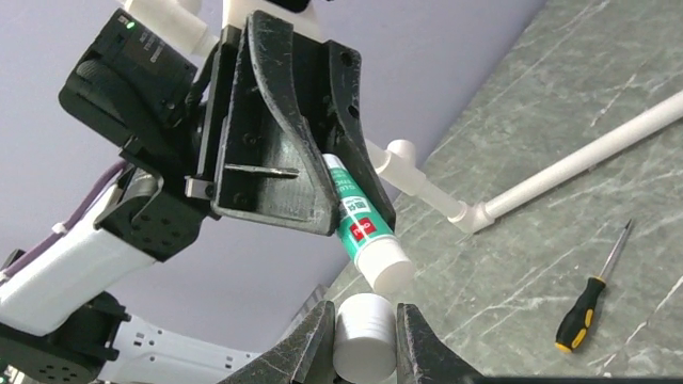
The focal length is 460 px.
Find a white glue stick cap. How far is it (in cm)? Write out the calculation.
Pixel: (365, 315)
Edge pixels: (364, 293), (364, 383)
Apparent span = 383 - 293 = 90 px
True span ~ 2.8 cm
Depth = focal length * true span / apparent span = 460 * 2.8 / 90 = 14.3 cm
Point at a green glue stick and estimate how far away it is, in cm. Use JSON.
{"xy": [384, 266], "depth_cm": 16.5}
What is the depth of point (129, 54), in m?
0.26
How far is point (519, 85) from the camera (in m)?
0.75
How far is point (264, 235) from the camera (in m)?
0.84
